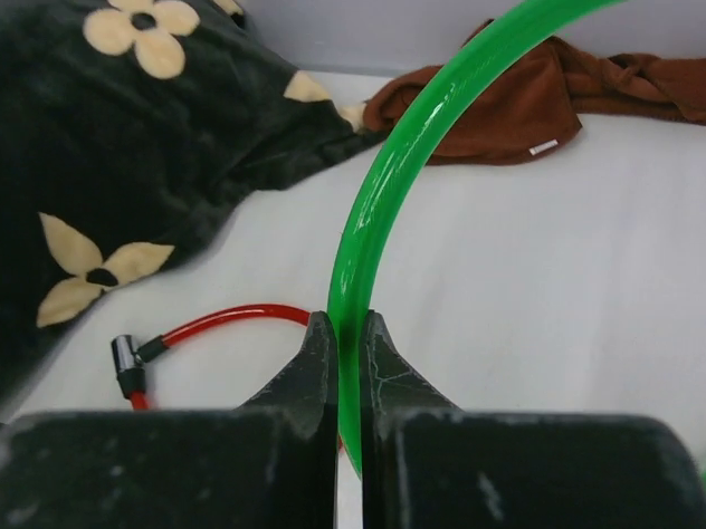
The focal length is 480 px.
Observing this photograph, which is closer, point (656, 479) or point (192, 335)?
point (656, 479)

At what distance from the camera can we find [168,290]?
0.506 metres

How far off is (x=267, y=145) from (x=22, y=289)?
0.895ft

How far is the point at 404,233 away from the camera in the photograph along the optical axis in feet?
1.528

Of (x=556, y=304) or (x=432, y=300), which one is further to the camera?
(x=432, y=300)

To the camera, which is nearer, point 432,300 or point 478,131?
point 432,300

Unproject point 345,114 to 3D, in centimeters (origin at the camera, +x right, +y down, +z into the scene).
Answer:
(-0.7, -15.8, 50.9)

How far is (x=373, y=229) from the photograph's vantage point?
0.131 meters

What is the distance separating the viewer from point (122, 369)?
445 millimetres

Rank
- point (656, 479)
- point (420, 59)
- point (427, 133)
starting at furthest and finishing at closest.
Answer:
point (420, 59)
point (427, 133)
point (656, 479)

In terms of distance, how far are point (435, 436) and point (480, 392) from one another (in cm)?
36.6

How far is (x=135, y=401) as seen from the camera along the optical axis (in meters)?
0.435

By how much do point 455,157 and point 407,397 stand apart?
17.21 inches

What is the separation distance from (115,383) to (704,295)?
1.704 ft

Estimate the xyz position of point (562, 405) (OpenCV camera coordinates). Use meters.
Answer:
(0.156, 0.105, 0.356)

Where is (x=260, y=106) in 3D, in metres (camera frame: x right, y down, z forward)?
(-0.091, -0.156, 0.477)

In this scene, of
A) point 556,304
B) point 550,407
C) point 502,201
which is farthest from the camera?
point 502,201

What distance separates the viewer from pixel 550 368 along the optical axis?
37.1cm

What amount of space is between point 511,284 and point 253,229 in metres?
0.269

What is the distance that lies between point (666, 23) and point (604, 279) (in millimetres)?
251

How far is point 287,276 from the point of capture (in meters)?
0.476

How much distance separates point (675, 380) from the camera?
0.345 meters

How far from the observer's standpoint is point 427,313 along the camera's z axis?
420 millimetres
